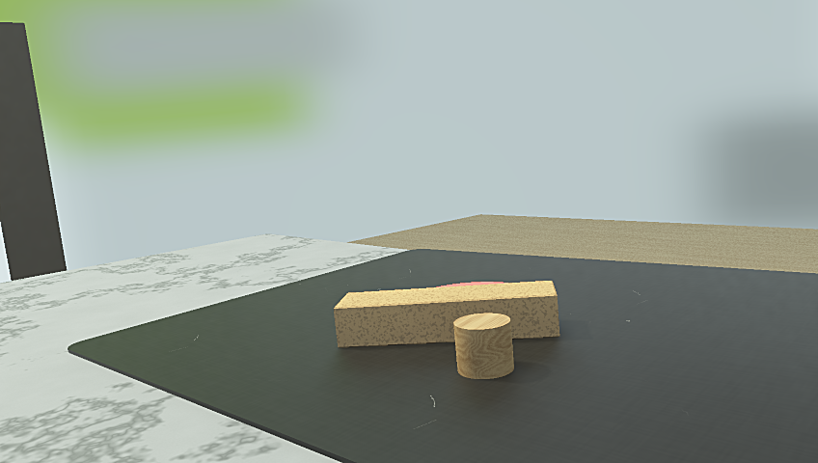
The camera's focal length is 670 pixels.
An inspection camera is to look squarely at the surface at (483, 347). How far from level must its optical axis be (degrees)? 0
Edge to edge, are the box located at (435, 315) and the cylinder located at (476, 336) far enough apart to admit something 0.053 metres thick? no
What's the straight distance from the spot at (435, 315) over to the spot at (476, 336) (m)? 0.063
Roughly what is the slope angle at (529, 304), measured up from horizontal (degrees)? 90
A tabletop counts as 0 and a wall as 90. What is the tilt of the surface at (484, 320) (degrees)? 0
